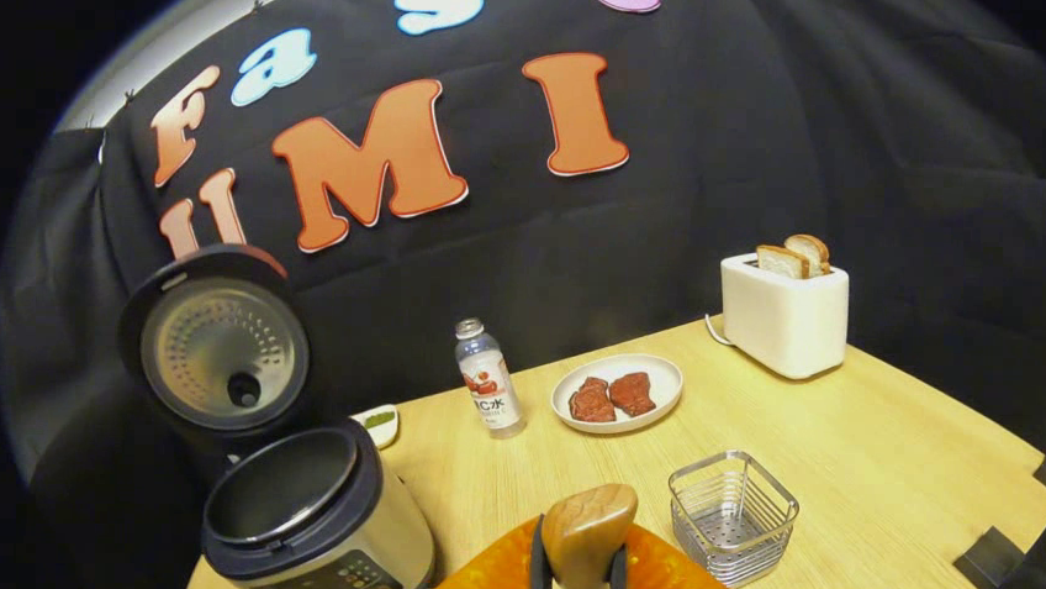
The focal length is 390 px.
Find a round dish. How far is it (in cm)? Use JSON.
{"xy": [621, 364], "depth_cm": 66.4}
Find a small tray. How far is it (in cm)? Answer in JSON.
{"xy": [735, 510], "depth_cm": 31.4}
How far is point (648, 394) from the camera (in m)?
0.56
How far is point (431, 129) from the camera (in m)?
0.58
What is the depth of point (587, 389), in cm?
61.5
